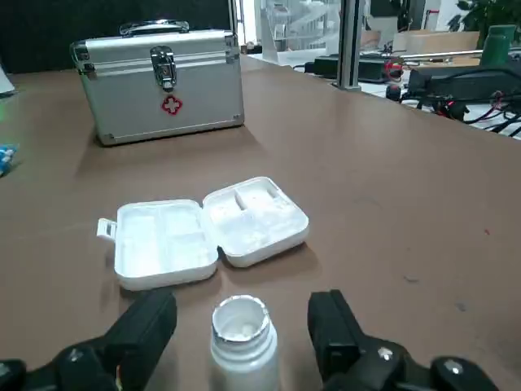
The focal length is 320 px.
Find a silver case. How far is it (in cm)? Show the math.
Pixel: (162, 81)
Edge pixels: (86, 94), (240, 71)
Apparent span = sqrt((240 - 86)**2 + (94 - 71)**2) = 156 px
Actual span ~ 24.2 cm
Depth = focal length * actual span / apparent span = 320 * 24.2 / 156 = 49.6 cm
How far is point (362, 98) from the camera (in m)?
0.705
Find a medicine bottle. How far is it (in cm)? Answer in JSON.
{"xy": [242, 349], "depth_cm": 13.6}
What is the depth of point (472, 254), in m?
0.251
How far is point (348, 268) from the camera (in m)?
0.246
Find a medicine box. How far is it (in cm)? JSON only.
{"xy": [207, 232], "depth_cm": 27.4}
